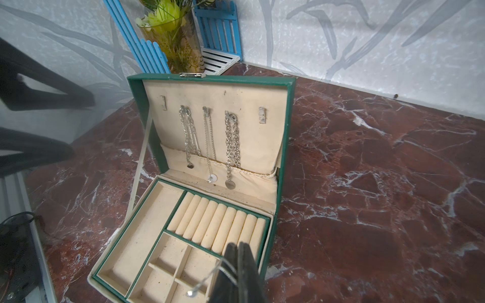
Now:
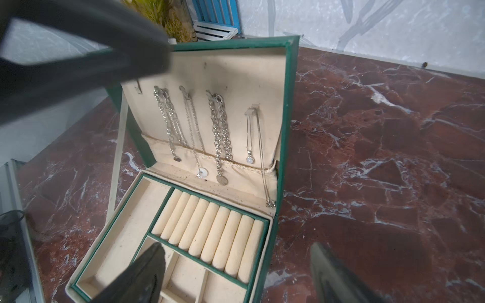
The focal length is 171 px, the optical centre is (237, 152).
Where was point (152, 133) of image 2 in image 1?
[170, 143]
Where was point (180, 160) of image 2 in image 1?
[193, 167]
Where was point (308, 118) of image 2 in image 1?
[302, 136]
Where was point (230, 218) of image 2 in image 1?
[237, 216]
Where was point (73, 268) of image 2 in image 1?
[85, 266]
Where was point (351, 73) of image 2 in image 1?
[336, 99]
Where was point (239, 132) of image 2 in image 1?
[248, 144]
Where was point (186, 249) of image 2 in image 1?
[199, 243]
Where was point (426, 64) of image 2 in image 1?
[397, 95]
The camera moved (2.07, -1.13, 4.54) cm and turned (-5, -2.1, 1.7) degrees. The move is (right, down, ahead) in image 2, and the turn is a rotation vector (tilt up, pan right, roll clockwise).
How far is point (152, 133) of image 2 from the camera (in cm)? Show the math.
In image 1: (170, 143)
Lens distortion: small
Without the rotation = (170, 143) rotated by (5, 2.1, -1.7) degrees = (176, 130)
Parallax in x = 176 - 152 = 24 px
Pixels from centre = 176 - 237 = -61 px
Depth = (focal length * move right - pixels from centre * move ahead) / parallax = (171 * 2.07 - (-61) * 4.54) / 24 = (353.97 - (-276.94)) / 24 = 630.91 / 24 = 26.3 cm
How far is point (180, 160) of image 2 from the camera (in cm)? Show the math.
In image 1: (193, 167)
Lens distortion: small
Without the rotation = (193, 167) rotated by (5, 2.1, -1.7) degrees = (200, 153)
Parallax in x = 200 - 180 = 20 px
Pixels from centre = 200 - 237 = -37 px
Depth = (focal length * move right - pixels from centre * move ahead) / parallax = (171 * 2.07 - (-37) * 4.54) / 20 = (353.97 - (-167.98)) / 20 = 521.95 / 20 = 26.1 cm
